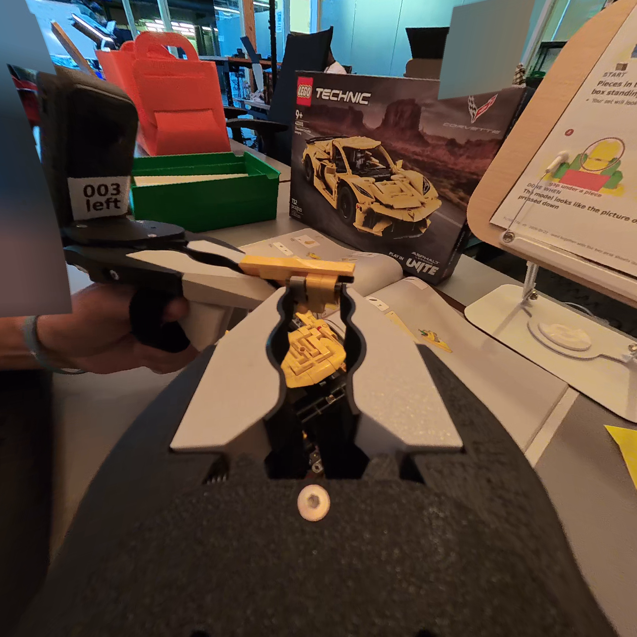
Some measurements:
Out of the small yellow-and-grey hinge block at (315, 284) and the orange bag at (172, 106), the one further from the camera is the orange bag.
From the lens, pixel (248, 65) is about 3.22 metres away.
The distance between the lens and pixel (628, 180) is 0.25 metres.
The wooden stand at (531, 140) sits 0.30 metres from the camera.
The distance from the camera to the green tray at (203, 192) is 0.51 metres.
Pixel (528, 335) is at a depth of 0.38 metres.
The green tray at (203, 192) lies at a distance from the orange bag at (172, 106) of about 0.59 metres.
